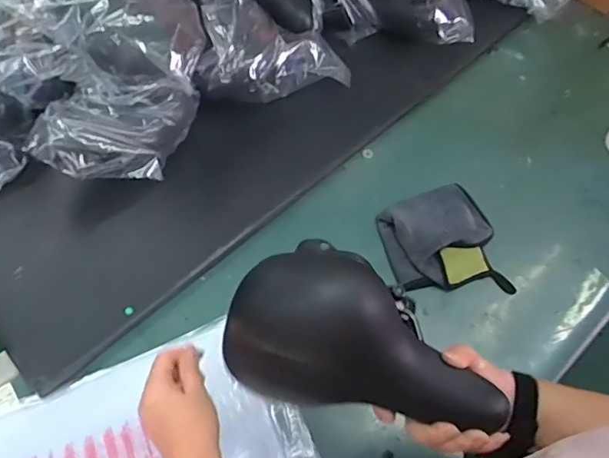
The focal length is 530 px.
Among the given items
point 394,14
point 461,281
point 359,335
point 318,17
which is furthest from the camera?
point 394,14

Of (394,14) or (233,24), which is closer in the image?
(233,24)

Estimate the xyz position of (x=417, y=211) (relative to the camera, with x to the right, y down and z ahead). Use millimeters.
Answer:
(178, -27, 826)

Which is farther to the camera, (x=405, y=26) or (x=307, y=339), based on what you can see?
(x=405, y=26)

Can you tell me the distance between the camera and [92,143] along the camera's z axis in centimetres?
78.0

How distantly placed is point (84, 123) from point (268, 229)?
0.312 m

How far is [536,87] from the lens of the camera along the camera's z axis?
3.372ft

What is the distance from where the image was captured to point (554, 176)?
36.75 inches

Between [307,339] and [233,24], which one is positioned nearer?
[307,339]

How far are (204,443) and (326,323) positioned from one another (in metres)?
0.172

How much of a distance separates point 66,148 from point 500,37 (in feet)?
2.925

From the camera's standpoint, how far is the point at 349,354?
1.446ft

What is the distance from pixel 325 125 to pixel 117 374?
1.723 ft

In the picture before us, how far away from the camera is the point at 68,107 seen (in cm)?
78.2

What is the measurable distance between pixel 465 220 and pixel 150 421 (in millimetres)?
561

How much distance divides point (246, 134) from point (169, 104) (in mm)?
166

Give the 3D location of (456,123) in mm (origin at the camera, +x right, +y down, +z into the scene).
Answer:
(295, -205, 1018)

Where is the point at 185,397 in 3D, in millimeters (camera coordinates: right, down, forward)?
(-114, 161, 502)

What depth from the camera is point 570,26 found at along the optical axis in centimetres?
119.6

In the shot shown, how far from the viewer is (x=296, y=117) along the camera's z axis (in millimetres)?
911

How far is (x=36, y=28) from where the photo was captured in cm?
76.8

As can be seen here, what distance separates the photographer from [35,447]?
0.664 metres

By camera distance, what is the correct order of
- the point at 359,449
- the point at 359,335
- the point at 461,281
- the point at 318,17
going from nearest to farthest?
the point at 359,335 < the point at 359,449 < the point at 461,281 < the point at 318,17
